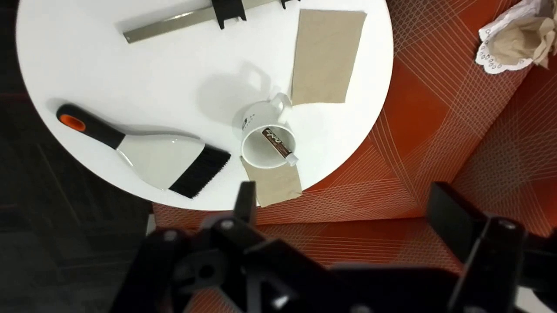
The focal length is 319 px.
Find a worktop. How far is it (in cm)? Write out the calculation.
Location: (161, 82)
Edge pixels: (34, 105), (383, 105)
Size in the image = 383 - 34 = 349 px
Actual size: about 60.5 cm
Distance = focal length * actual size / size in the image = 319 * 60.5 / 349 = 55.3 cm
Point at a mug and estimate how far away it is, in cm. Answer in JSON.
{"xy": [258, 120], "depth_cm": 51.5}
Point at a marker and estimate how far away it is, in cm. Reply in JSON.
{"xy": [277, 142], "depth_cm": 54.7}
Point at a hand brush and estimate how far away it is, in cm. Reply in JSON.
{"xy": [161, 156], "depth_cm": 58.9}
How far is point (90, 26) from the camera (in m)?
0.441
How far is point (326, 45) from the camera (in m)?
0.528
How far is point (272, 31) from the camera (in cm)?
49.5
